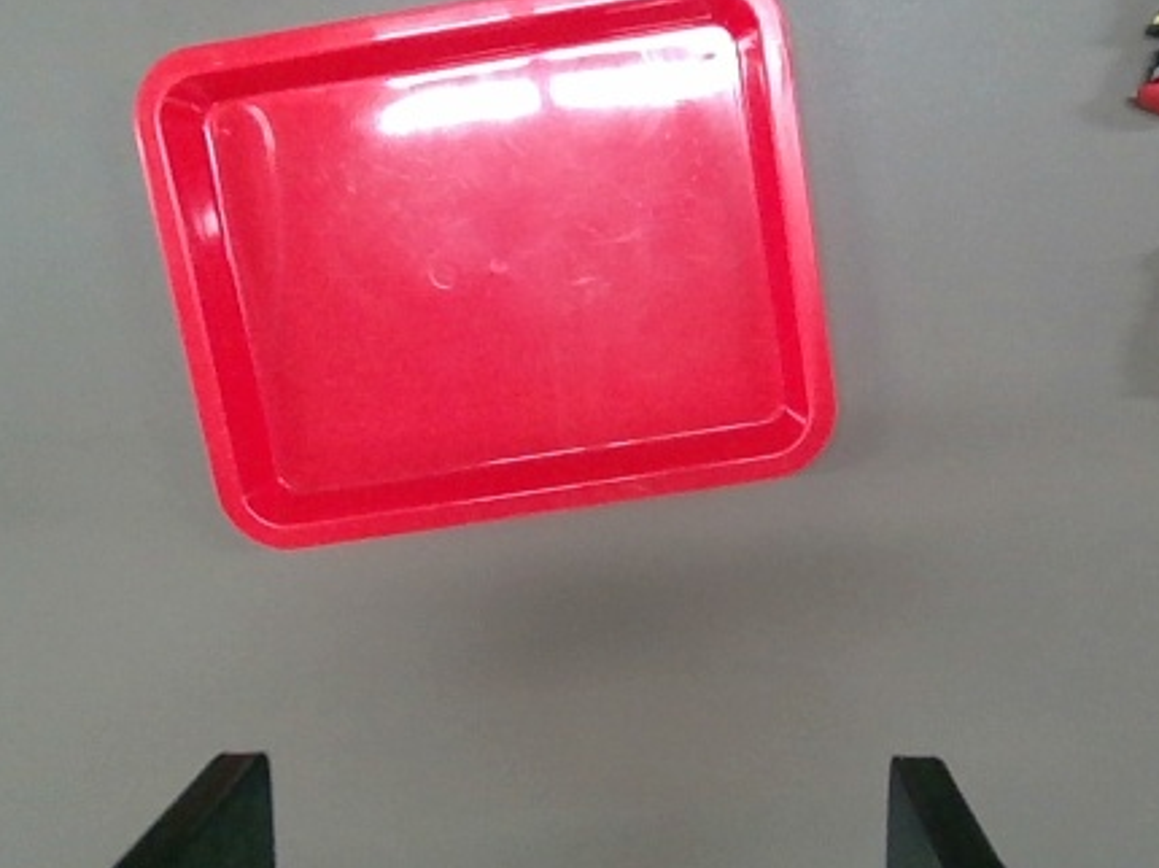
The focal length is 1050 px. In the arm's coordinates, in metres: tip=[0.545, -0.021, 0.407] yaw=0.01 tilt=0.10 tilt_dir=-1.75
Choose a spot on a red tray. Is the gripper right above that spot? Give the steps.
Red tray: at (489, 249)
Spot straight below the gripper: (644, 360)
Error right in the picture ~ -0.080 m
Error up in the picture ~ 0.062 m
Picture right, in the arm's axes = (cos(yaw), sin(yaw)) = (cos(0.01), sin(0.01)) = (1.000, 0.010)
Picture up, in the arm's axes = (-sin(yaw), cos(yaw)) = (-0.010, 1.000)
Move = error right * picture right + error up * picture up = -0.080 * (1.000, 0.010) + 0.062 * (-0.010, 1.000) = (-0.081, 0.061) m
New position = tip + move = (0.545, -0.021) + (-0.081, 0.061) = (0.464, 0.040) m
Distance to move = sqrt((-0.081)**2 + 0.061**2) = 0.101 m
Lined up (within 0.02 m)? 0.101 >= 0.02, so no
